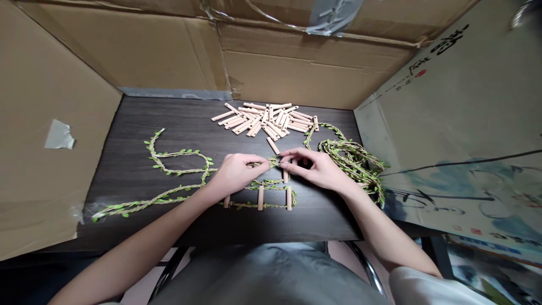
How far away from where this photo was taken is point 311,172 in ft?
0.803

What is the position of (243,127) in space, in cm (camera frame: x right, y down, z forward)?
(-6.6, -8.4, 32.6)

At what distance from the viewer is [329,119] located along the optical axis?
1.235 feet

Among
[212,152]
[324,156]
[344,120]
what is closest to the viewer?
[324,156]

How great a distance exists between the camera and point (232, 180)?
218 millimetres

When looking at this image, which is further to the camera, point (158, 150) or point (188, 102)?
point (188, 102)

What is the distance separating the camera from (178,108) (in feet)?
1.110

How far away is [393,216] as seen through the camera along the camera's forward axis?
27.2 cm

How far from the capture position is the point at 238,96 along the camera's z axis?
0.353m

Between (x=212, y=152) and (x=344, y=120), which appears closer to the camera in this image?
(x=212, y=152)

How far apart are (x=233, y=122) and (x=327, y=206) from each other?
0.334 metres

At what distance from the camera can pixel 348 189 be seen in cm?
23.0

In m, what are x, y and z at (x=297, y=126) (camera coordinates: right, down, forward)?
(0.069, -0.089, 0.347)

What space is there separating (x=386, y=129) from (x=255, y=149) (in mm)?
301

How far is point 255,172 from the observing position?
23.7 centimetres

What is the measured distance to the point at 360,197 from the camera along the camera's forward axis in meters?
0.228

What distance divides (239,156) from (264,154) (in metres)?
0.096

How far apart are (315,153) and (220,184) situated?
176mm

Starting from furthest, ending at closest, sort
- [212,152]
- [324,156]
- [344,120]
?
[344,120], [212,152], [324,156]

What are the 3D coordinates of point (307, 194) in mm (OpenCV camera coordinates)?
(81, 119, 298)

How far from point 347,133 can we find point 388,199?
221mm

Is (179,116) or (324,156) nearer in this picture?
(324,156)

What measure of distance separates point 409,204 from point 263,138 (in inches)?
13.20
